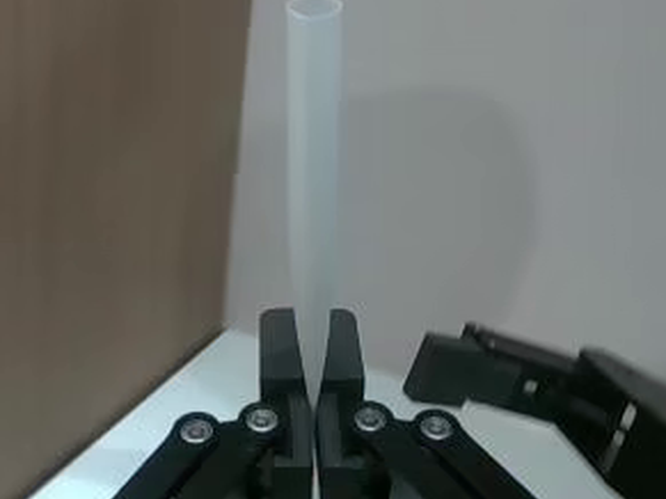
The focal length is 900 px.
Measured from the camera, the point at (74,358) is 61.0 cm away.
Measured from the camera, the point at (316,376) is 15.9 cm away.
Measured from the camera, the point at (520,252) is 72.7 cm away.
